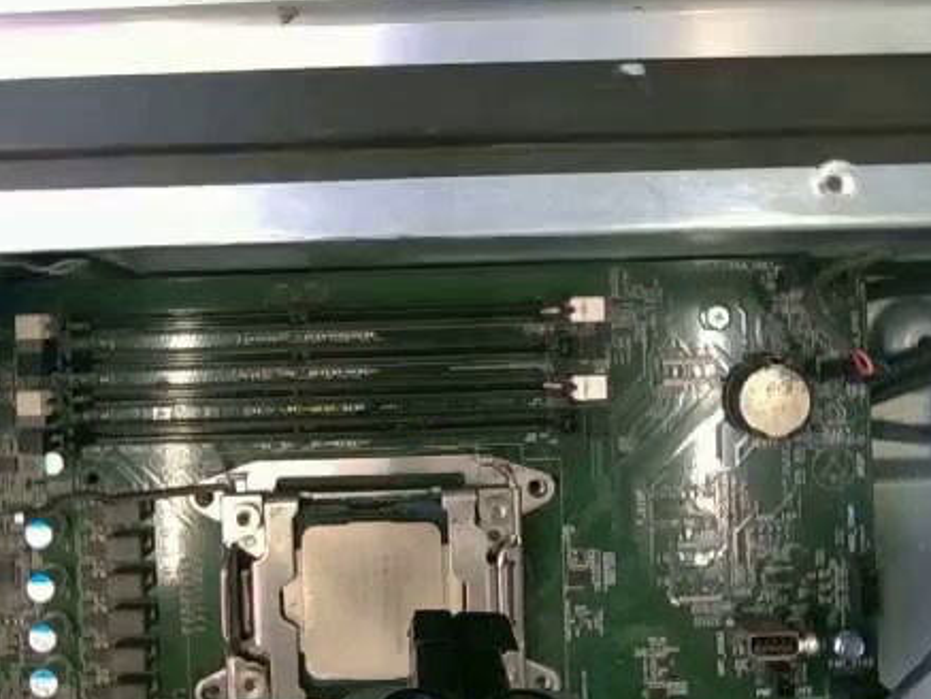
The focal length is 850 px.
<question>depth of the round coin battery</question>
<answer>The camera is 23.7 cm from the round coin battery.</answer>
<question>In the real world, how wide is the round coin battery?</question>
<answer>My estimate is 2.4 cm.</answer>
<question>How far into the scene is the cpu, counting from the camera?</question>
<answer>Roughly 23.4 cm.</answer>
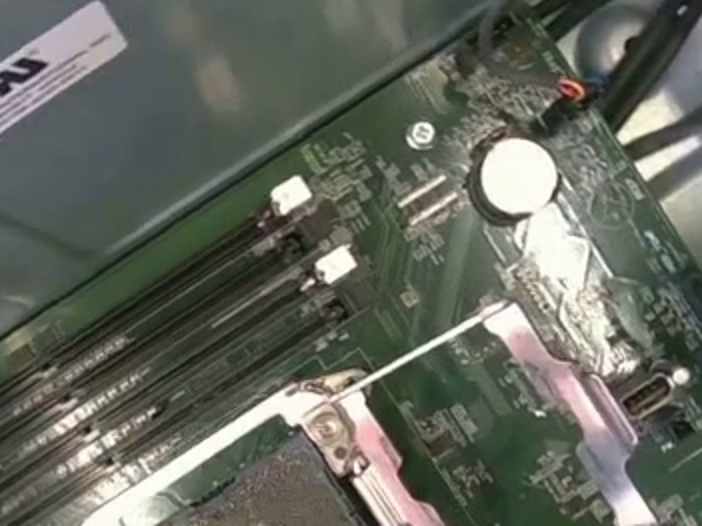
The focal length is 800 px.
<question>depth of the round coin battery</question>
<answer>The camera is 20.9 cm from the round coin battery.</answer>
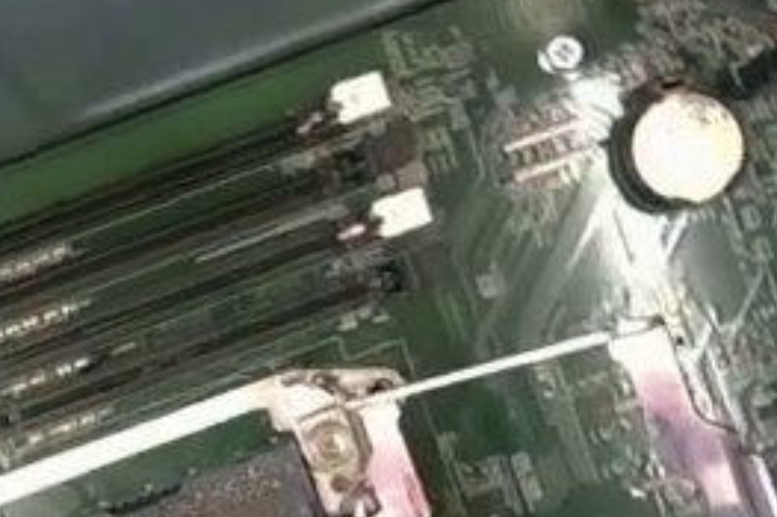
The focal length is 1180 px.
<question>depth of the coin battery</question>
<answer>The camera is 20.9 cm from the coin battery.</answer>
